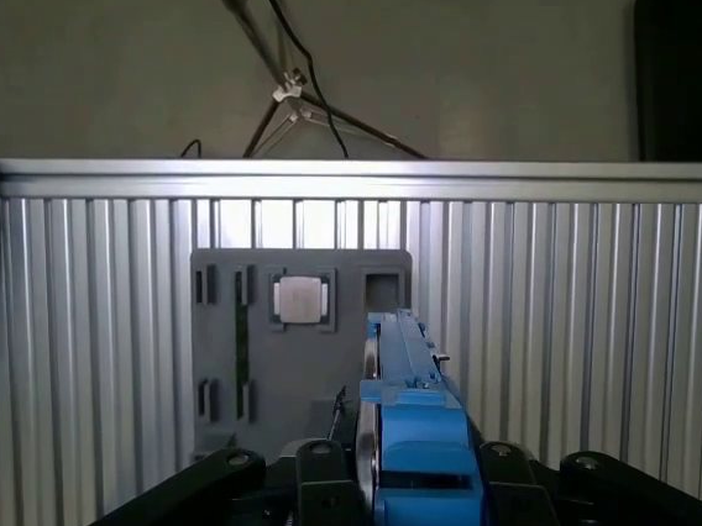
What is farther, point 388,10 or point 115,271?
point 388,10

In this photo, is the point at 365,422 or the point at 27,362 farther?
the point at 27,362

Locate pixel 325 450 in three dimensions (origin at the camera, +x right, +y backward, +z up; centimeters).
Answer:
(-0.5, -9.8, -3.8)

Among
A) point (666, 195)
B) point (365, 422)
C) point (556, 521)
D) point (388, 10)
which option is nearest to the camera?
point (556, 521)

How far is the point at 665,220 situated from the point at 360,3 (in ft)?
3.300

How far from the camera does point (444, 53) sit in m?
1.203

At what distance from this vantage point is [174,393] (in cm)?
47.0

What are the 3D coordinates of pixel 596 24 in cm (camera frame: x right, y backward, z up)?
(61.7, -119.3, 60.1)

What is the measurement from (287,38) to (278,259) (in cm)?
94.8

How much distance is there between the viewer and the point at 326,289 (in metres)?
0.439

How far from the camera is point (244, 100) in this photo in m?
1.233

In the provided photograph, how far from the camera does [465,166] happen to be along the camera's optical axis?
44.8 centimetres

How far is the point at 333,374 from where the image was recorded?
457 millimetres

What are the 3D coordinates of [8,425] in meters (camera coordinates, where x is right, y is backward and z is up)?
(-0.335, -0.476, -0.159)

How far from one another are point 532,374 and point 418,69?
95.4 centimetres

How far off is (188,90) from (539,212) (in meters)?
1.059

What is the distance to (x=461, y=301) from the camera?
458 millimetres

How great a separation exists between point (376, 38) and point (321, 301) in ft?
3.195

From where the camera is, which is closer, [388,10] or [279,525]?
[279,525]

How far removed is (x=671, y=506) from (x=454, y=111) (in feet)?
4.001

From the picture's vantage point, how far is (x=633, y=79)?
119.5cm

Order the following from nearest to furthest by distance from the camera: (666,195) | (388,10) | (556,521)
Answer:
(556,521)
(666,195)
(388,10)

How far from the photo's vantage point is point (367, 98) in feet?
3.974
